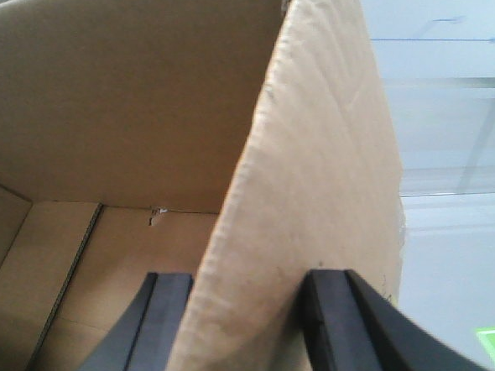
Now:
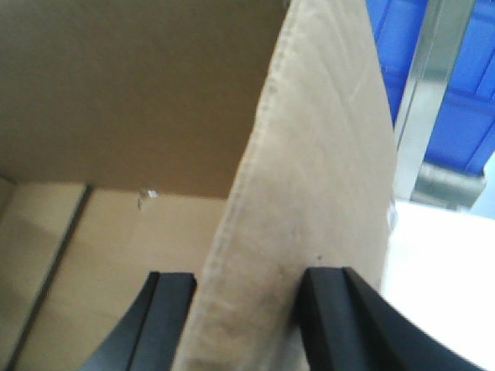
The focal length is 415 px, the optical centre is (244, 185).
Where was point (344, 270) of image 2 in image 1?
[346, 272]
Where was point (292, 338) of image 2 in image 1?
[294, 343]
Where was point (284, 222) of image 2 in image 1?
[285, 224]
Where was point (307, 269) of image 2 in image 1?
[308, 273]
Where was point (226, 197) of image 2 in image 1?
hidden
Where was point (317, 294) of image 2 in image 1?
[317, 293]
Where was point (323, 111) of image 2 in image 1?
[321, 118]
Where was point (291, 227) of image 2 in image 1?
[291, 229]
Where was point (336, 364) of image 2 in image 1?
on the gripper
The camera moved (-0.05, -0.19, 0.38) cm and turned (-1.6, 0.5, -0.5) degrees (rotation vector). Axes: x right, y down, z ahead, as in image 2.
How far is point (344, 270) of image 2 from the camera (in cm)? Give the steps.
Match in image 1: (346, 272)
Lens distortion: small
Without the rotation = (346, 272) rotated by (1.6, -0.5, 0.5) degrees = (341, 261)
Parallax in y = 261 − 270 = -9 px, too small to triangulate
Estimated depth ≈ 10.5 cm
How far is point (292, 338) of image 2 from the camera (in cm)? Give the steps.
Match in image 1: (294, 343)
Lens distortion: small
Without the rotation = (294, 343) rotated by (1.6, -0.5, 0.5) degrees = (289, 330)
Parallax in y = 330 − 338 = -8 px, too small to triangulate
Estimated depth ≈ 11.3 cm
